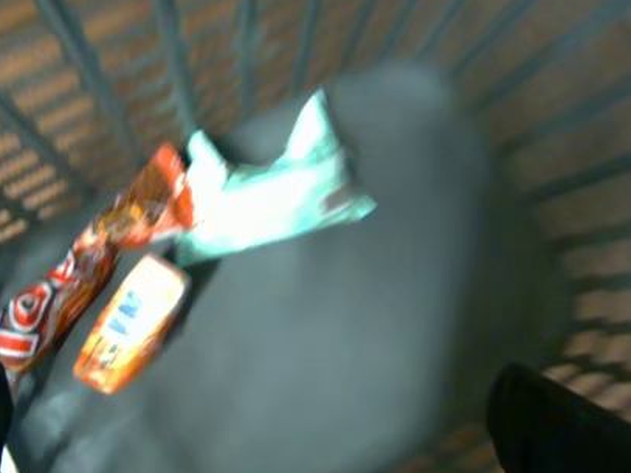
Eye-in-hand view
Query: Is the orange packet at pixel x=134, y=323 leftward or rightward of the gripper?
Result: left
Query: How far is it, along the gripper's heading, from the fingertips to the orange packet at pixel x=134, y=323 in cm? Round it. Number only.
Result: 15
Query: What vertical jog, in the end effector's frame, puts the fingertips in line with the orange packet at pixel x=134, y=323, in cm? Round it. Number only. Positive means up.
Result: -10
